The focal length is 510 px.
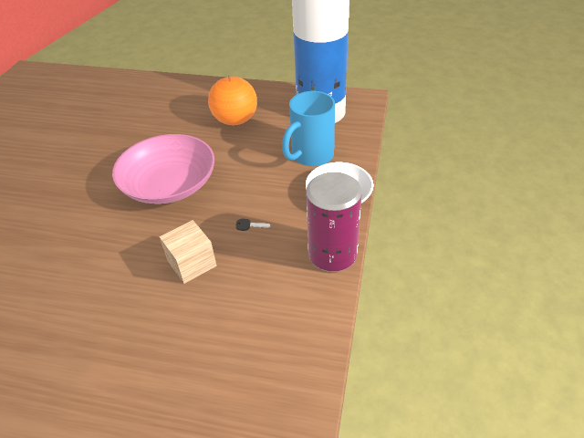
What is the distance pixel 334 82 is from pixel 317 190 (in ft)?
1.011

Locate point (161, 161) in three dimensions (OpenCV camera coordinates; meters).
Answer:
(-0.212, -0.092, 0.835)

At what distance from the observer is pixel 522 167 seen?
85.77 inches

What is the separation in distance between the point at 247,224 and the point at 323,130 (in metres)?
0.184

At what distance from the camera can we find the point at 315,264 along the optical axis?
2.204 feet

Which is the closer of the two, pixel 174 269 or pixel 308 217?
pixel 308 217

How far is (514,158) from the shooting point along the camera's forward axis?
2223 mm

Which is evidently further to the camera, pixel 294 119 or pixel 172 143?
pixel 172 143

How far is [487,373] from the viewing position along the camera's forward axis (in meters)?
1.535

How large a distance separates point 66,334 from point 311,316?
0.974 ft

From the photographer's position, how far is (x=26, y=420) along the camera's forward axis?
1.811 ft

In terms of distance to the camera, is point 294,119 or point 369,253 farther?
point 369,253

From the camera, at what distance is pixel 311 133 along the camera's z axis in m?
0.776

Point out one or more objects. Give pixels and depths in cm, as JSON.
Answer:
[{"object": "block", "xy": [188, 251], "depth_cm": 64.3}, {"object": "can", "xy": [333, 220], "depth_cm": 59.7}, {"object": "key", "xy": [247, 224], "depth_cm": 73.3}, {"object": "bowl", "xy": [163, 168], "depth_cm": 82.8}]

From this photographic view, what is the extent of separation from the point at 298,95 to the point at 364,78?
2044 mm

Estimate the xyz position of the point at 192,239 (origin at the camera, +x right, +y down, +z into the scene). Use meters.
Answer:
(-0.128, 0.026, 0.657)

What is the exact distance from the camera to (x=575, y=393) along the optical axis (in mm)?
1478

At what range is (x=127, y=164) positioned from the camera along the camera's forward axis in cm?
80.8
